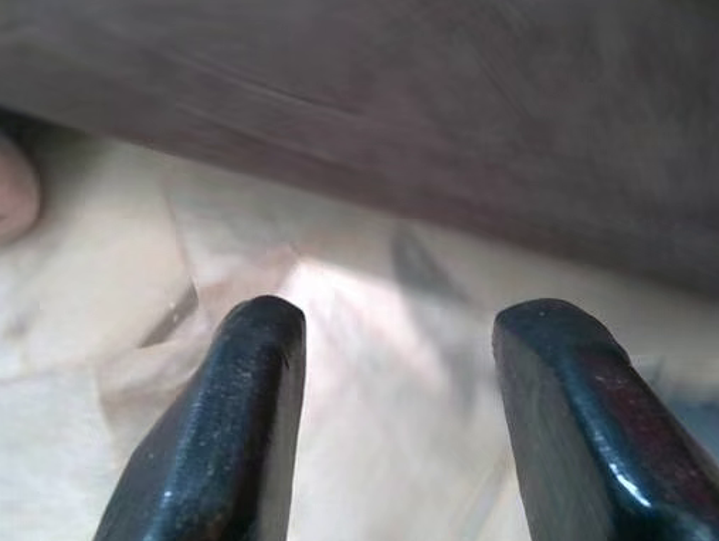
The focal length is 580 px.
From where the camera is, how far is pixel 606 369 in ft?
0.23

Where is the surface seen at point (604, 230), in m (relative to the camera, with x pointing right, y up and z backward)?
(0.120, 0.020, -0.278)

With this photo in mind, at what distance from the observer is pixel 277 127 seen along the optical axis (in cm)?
30.6

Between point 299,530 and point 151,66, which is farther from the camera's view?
point 299,530

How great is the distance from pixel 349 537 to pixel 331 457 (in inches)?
3.45

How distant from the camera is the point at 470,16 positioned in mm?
232

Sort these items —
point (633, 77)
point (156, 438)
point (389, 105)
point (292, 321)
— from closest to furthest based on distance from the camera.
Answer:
point (156, 438)
point (292, 321)
point (633, 77)
point (389, 105)

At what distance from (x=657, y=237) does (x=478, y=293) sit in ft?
1.26

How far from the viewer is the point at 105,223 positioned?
765mm

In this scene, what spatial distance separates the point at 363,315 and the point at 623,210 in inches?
16.87

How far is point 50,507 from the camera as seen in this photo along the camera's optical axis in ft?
2.26

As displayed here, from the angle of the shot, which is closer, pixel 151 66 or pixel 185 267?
pixel 151 66

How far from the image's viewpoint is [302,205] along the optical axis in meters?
0.70

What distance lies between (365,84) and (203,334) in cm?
50.0

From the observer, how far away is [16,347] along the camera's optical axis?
2.438ft

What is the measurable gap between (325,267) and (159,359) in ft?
0.77

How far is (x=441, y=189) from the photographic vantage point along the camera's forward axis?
29.9 centimetres

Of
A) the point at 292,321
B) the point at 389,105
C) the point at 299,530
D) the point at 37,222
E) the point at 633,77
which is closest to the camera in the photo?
the point at 292,321

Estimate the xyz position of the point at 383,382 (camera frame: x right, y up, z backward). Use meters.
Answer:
(0.027, -0.127, -0.649)

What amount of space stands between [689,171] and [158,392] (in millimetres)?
624

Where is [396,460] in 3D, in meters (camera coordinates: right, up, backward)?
(0.041, -0.212, -0.631)

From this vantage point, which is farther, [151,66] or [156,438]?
[151,66]

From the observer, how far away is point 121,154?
2.579 ft
